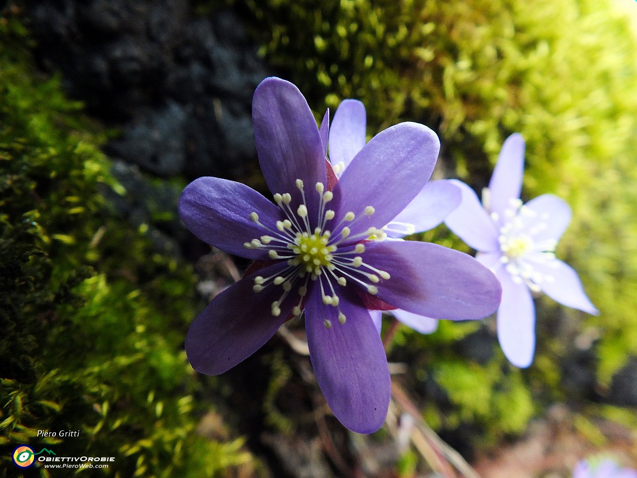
Query: Where along the depth axis is the purple flower at <327, 254>, counting from the camera?
[A] 3.4 cm
[B] 2.0 cm
Result: [A] 3.4 cm
Query: For this image, determine the depth of the spot at pixel <311, 169>.
[A] 6.4 cm
[B] 3.3 cm
[C] 1.7 cm
Result: [B] 3.3 cm
Query: Estimate how far from the lens the purple petal at <348, 363> is.
[A] 1.7 cm
[B] 0.9 cm
[C] 3.2 cm
[D] 5.9 cm
Result: [C] 3.2 cm
Query: Tell me the distance from the viewpoint to the yellow-green flower center at <313, 249>.
[A] 1.7 cm
[B] 3.4 cm
Result: [B] 3.4 cm
Query: What is the distance between the camera and the reddish sepal at <373, 301>?
[A] 3.4 cm
[B] 1.6 cm
Result: [A] 3.4 cm
Query: Find the distance between the yellow-green flower center at <313, 249> and the reddish sepal at <373, 301>.
Result: 0.6 cm
